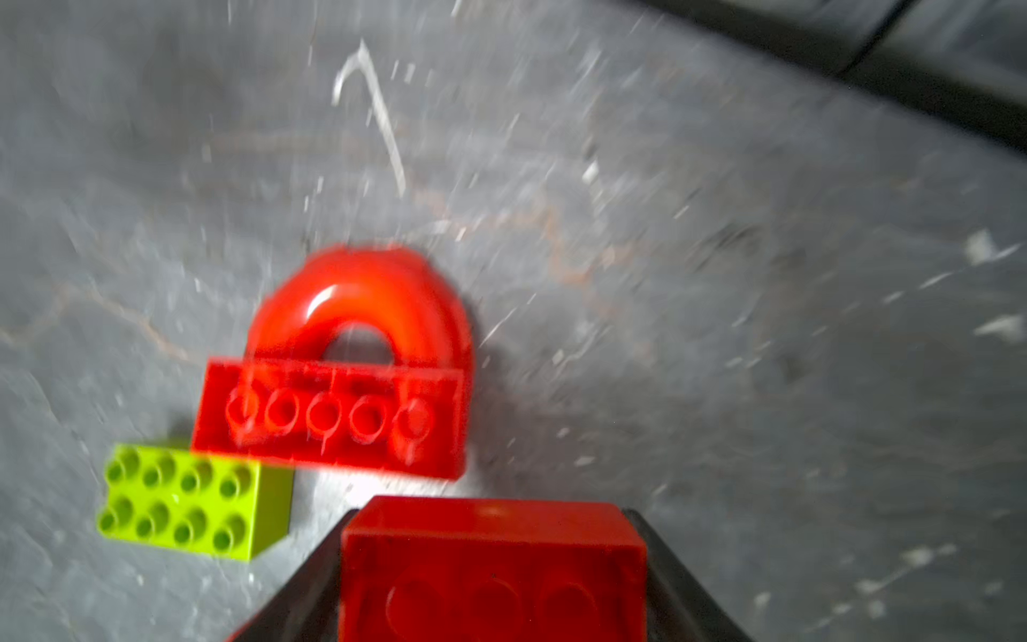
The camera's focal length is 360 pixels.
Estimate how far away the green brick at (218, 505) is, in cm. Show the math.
Physical span ≈ 6.9 cm
Opposite edges: (108, 487), (289, 517)
Span in pixels = √((289 - 108)² + (517 - 487)²) = 183 px
Depth = focal length × physical span / span in pixels = 360 × 6.9 / 183 = 13.6 cm
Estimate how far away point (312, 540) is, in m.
0.141
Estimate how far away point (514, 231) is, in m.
0.142
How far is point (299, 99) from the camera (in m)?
0.165
